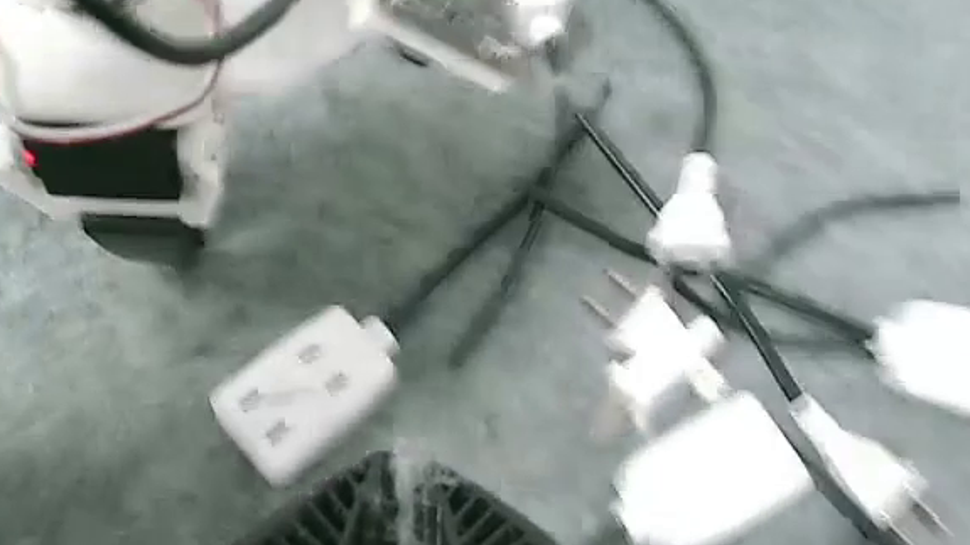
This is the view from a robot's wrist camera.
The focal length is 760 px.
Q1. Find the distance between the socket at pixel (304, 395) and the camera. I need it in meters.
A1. Approximately 0.236 meters

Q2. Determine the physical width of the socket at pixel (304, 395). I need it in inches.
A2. Approximately 1.4 inches

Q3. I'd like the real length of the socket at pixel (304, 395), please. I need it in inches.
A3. Approximately 2.3 inches

